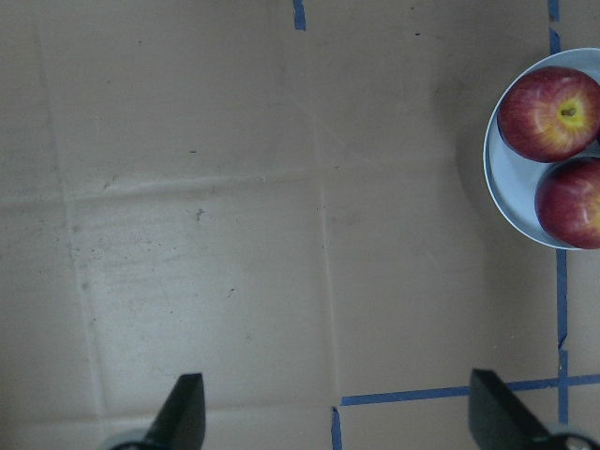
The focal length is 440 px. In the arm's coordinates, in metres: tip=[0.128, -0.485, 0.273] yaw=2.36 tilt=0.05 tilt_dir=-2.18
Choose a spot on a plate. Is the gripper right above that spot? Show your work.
Plate: at (513, 175)
Spot straight below the gripper: (318, 268)
Gap right in the image ≈ 0.185 m
Gap up in the image ≈ 0.088 m
Image right, in the arm's axes = (cos(yaw), sin(yaw)) = (cos(2.36), sin(2.36)) = (-0.710, 0.704)
Image up, in the arm's axes = (-sin(yaw), cos(yaw)) = (-0.704, -0.710)
Move = gap right × image right + gap up × image up = 0.185 × (-0.710, 0.704) + 0.088 × (-0.704, -0.710) = (-0.193, 0.068) m
Target = tip + move = (0.128, -0.485) + (-0.193, 0.068) = (-0.065, -0.417) m
Length of the move = √((-0.193)² + 0.068²) = 0.205 m
Lined up (within 0.02 m)? 0.205 ≥ 0.02, so no
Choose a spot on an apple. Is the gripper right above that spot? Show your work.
Apple: at (548, 112)
Spot straight below the gripper: (318, 268)
Gap right in the image ≈ 0.182 m
Gap up in the image ≈ 0.133 m
Image right, in the arm's axes = (cos(yaw), sin(yaw)) = (cos(2.36), sin(2.36)) = (-0.710, 0.704)
Image up, in the arm's axes = (-sin(yaw), cos(yaw)) = (-0.704, -0.710)
Move = gap right × image right + gap up × image up = 0.182 × (-0.710, 0.704) + 0.133 × (-0.704, -0.710) = (-0.223, 0.034) m
Target = tip + move = (0.128, -0.485) + (-0.223, 0.034) = (-0.095, -0.451) m
Length of the move = √((-0.223)² + 0.034²) = 0.226 m
Lined up (within 0.02 m)? 0.226 ≥ 0.02, so no
